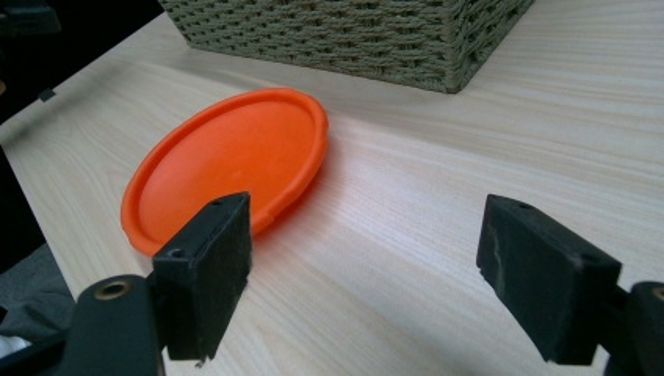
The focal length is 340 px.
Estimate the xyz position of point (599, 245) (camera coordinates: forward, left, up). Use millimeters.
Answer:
(136, -108, -23)

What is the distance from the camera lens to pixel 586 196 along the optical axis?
0.492 ft

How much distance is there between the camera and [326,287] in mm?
165

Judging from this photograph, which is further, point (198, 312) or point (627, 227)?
point (627, 227)

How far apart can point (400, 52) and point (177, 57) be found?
13.38 inches

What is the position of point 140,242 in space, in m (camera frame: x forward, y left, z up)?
(0.202, 0.114, -0.032)

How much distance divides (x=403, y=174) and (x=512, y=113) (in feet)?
0.24

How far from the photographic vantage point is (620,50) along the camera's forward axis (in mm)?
195

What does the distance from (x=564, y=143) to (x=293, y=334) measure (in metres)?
0.16

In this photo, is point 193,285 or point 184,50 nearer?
point 193,285

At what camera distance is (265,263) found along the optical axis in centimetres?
18.6

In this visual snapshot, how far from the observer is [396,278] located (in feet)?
0.51

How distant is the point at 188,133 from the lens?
281mm

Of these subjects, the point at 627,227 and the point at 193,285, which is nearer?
the point at 193,285

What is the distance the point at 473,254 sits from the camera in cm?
15.1

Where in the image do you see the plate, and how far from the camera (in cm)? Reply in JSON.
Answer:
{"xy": [227, 165], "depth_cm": 24.6}

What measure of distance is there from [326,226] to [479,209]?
0.08 meters

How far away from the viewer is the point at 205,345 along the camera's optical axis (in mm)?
68
